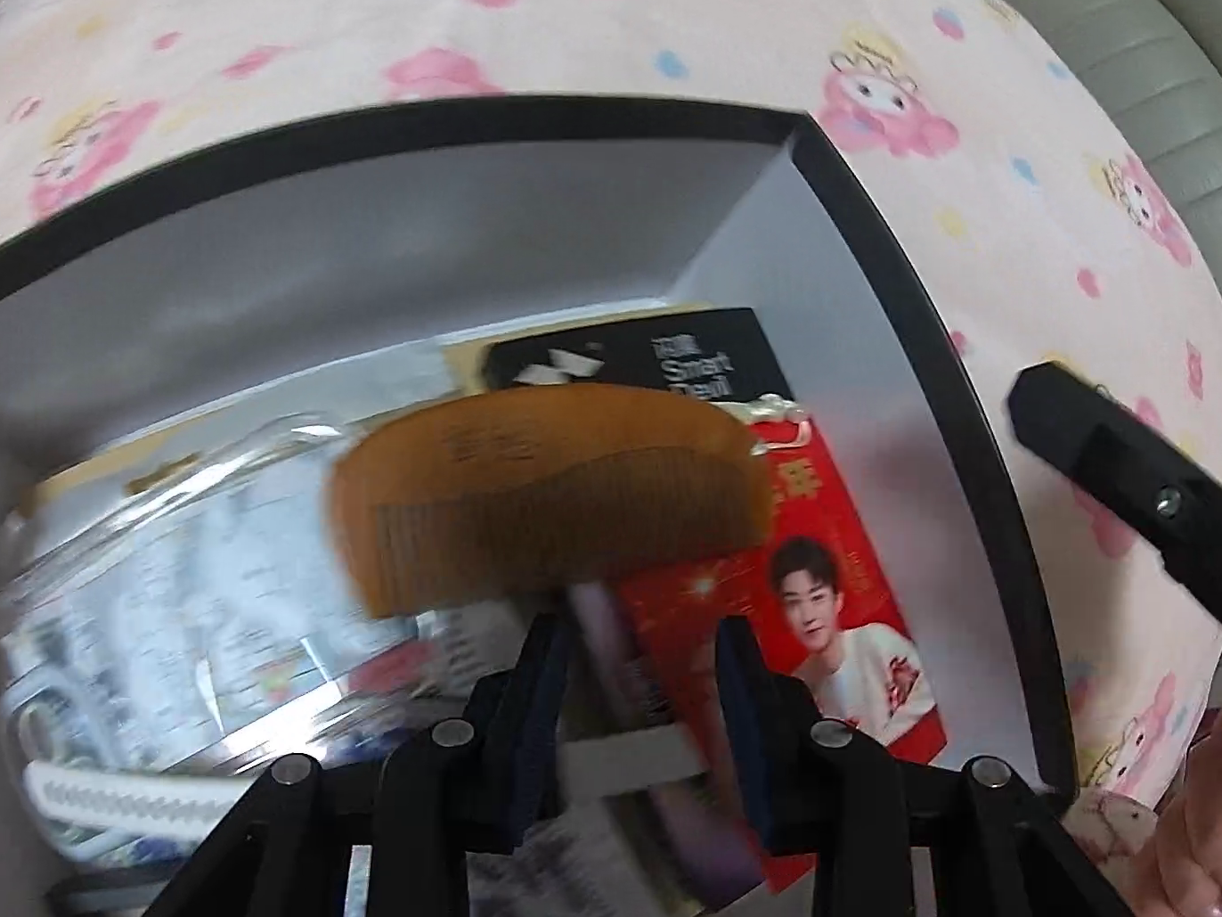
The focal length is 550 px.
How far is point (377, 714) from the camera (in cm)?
10.9
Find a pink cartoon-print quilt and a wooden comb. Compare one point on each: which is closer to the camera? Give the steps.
Pink cartoon-print quilt: pixel (957, 117), depth ~ 21.6 cm
Wooden comb: pixel (541, 487), depth ~ 12.7 cm
Depths: 12.7 < 21.6
Closer: wooden comb
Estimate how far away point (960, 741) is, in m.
0.156
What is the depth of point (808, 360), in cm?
18.1
